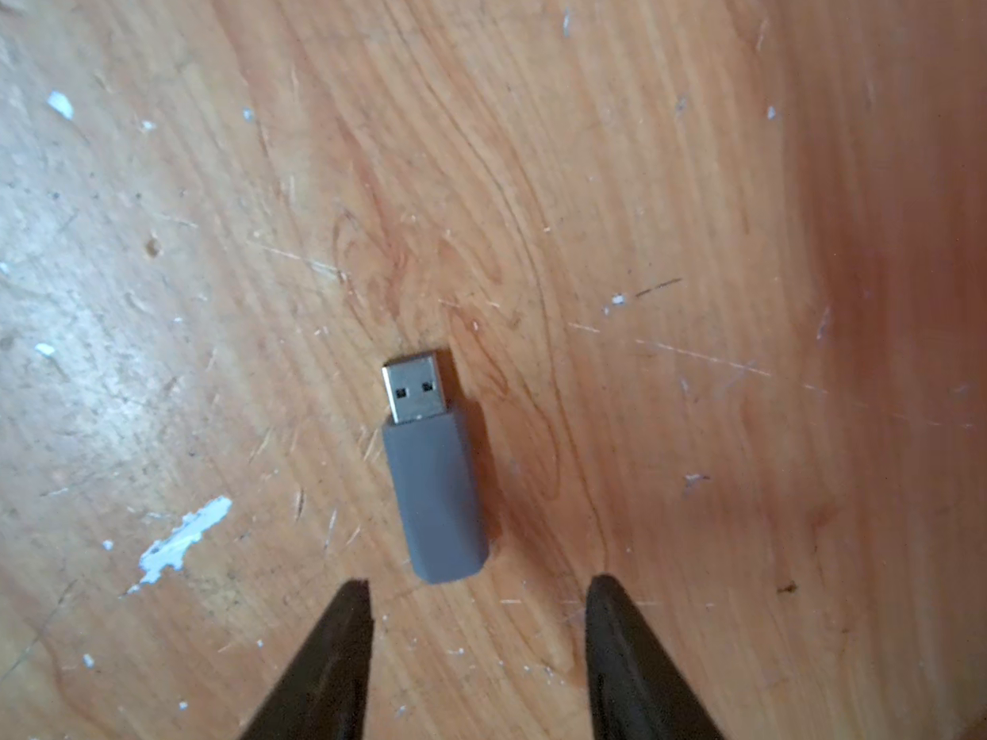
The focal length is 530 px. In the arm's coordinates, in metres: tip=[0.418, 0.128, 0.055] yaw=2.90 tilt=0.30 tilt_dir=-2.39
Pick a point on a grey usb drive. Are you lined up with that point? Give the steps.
Grey usb drive: pixel (435, 483)
Where the gripper would land: (462, 503)
Offset right in the picture ≈ -0.006 m
Offset up in the picture ≈ 0.006 m
Picture right, in the arm's axes = (cos(yaw), sin(yaw)) = (cos(2.90), sin(2.90)) = (-0.971, 0.239)
Picture up, in the arm's axes = (-sin(yaw), cos(yaw)) = (-0.239, -0.971)
Move = offset right · picture right + offset up · picture up = -0.006 · (-0.971, 0.239) + 0.006 · (-0.239, -0.971) = (0.004, -0.007) m
New position = tip + move = (0.418, 0.128) + (0.004, -0.007) = (0.422, 0.121) m
Length of the move = √(0.004² + (-0.007)²) = 0.008 m
Lined up (within 0.02 m)? 0.008 < 0.02, so yes
